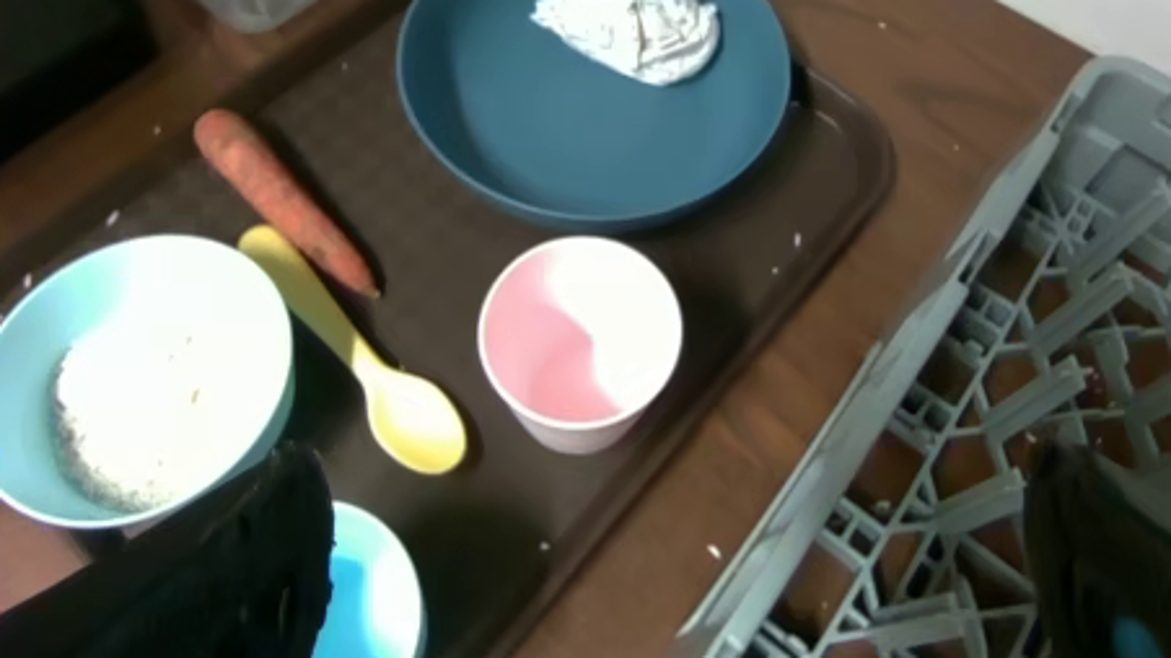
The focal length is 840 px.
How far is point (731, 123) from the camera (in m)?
0.457
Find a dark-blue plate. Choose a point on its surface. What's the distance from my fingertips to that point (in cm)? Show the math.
Where the fingertips would meet: pixel (658, 514), depth ~ 9.5 cm
Dark-blue plate: pixel (597, 154), depth ~ 45.5 cm
Ahead = object depth - fingertip depth = 45.5 - 9.5 = 36.0 cm
Right of the fingertips ~ -3.4 cm
Down from the fingertips ~ -6.3 cm
Straight-line distance = sqrt(ahead**2 + right**2 + down**2) = sqrt(36.0**2 + (-3.4)**2 + (-6.3)**2) = 36.7 cm
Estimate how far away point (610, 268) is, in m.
0.343
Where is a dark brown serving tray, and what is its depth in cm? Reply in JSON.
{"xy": [503, 521], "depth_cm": 35.8}
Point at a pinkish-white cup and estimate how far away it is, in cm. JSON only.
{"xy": [579, 322], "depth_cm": 37.7}
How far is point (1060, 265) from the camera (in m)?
0.436
